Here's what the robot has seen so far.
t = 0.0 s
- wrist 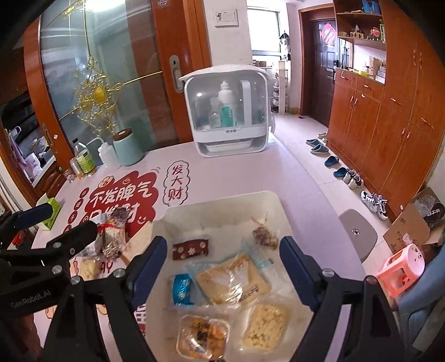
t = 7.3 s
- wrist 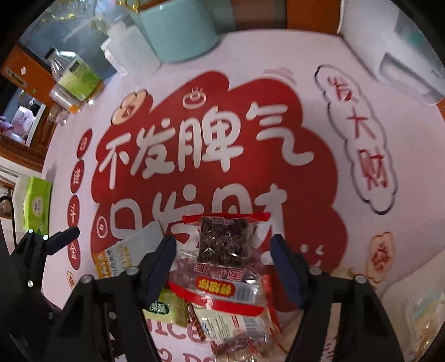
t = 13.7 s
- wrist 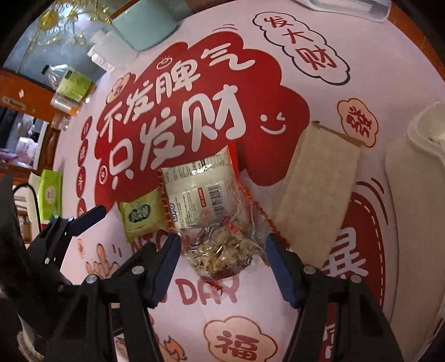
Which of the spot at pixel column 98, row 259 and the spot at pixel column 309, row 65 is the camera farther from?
the spot at pixel column 98, row 259
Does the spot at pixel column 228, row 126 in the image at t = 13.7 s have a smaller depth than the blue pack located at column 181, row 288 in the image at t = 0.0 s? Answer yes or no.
yes
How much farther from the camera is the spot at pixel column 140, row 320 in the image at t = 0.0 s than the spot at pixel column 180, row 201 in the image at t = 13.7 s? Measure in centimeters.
8.4 cm
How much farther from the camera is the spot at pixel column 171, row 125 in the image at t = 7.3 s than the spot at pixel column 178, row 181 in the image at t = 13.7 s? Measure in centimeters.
4.5 cm
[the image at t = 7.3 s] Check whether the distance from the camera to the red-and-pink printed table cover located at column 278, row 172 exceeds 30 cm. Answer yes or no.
no
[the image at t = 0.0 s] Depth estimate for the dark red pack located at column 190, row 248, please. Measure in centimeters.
33.4 cm
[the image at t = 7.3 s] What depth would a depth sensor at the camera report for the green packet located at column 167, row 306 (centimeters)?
13.2 cm
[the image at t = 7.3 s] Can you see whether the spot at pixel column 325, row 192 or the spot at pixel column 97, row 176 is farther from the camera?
the spot at pixel column 97, row 176
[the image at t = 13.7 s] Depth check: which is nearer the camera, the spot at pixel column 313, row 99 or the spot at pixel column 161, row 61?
the spot at pixel column 313, row 99
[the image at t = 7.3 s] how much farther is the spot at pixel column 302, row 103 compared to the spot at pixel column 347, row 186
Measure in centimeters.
2.8 cm
